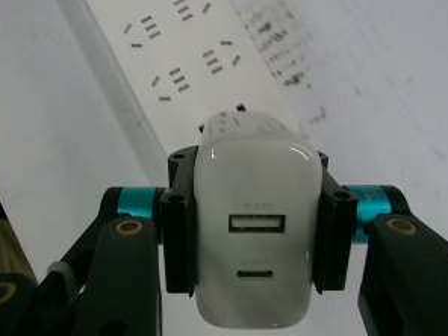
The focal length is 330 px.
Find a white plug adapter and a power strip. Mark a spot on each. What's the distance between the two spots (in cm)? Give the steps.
White plug adapter: pixel (258, 165), depth ≈ 7.6 cm
Power strip: pixel (191, 62), depth ≈ 22.0 cm
Difference in the image plane ≈ 6.8 cm
Depth difference = 22.0 - 7.6 = 14.4 cm
Distance = √(difference in the image plane² + depth difference²) = √(6.8² + 14.4²) = 15.9 cm
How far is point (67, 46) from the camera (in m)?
0.26
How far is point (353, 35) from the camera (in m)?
0.25
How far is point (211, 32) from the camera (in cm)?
22.1
